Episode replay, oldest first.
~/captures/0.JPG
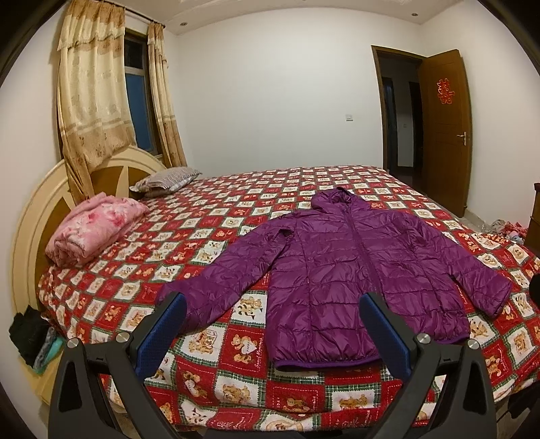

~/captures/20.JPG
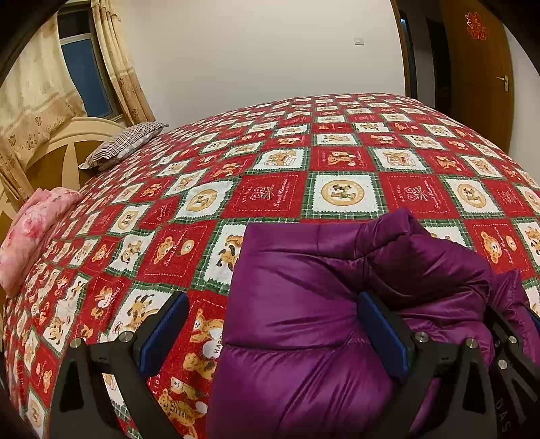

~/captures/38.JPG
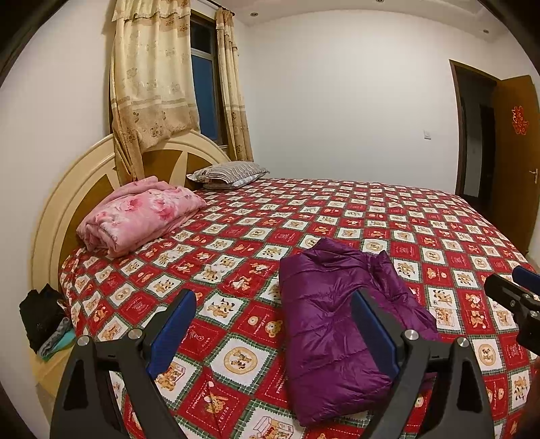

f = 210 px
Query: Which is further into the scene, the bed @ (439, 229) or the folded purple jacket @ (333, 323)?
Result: The bed.
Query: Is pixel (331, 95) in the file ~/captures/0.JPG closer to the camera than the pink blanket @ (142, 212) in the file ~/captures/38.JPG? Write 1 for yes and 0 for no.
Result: 0
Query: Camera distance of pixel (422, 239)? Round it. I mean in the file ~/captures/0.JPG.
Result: 0.5 m.
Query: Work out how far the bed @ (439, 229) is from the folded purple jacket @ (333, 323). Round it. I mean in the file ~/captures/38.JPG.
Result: 0.7 m.
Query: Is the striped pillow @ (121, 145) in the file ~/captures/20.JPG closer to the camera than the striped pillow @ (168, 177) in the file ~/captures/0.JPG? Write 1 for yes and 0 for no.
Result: 1
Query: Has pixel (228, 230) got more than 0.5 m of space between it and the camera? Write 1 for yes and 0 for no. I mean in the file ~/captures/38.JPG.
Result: 1
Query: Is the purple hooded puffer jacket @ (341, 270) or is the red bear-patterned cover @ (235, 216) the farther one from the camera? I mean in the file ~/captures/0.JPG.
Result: The red bear-patterned cover.
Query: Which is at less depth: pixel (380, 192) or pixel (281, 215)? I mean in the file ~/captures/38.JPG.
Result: Pixel (281, 215).
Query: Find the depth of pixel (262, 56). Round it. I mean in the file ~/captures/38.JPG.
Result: 1.8 m.
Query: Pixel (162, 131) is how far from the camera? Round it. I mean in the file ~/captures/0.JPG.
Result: 1.7 m.
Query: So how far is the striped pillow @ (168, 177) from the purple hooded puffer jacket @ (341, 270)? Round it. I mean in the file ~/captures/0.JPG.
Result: 1.5 m.
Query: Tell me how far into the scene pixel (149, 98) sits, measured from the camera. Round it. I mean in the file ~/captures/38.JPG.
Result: 0.9 m.
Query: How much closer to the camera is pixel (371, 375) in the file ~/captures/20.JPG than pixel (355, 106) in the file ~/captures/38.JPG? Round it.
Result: 1.7 m.
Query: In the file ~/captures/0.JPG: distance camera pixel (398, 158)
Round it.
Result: 3.6 m.
